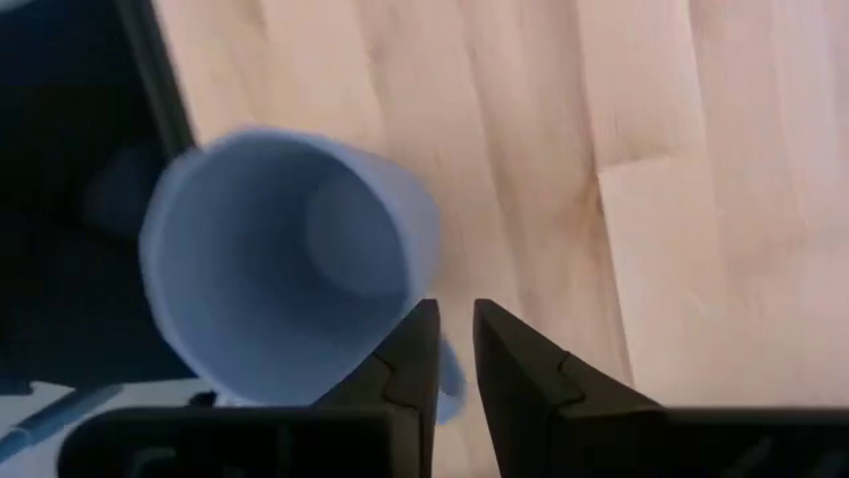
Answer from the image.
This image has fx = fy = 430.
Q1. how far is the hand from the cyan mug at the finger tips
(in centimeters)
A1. About 12.8 cm from the cyan mug.

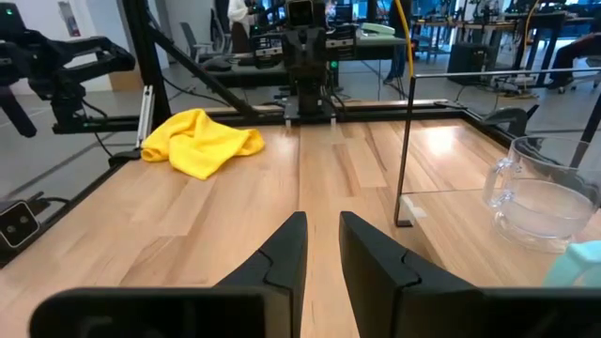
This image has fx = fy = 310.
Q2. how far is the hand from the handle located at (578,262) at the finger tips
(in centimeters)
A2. About 19.1 cm from the handle located at (578,262).

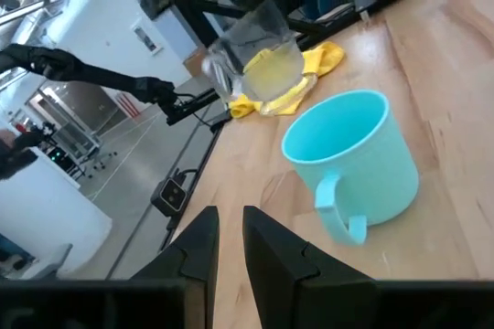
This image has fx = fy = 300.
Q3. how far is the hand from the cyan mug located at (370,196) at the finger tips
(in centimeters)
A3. About 16.3 cm from the cyan mug.

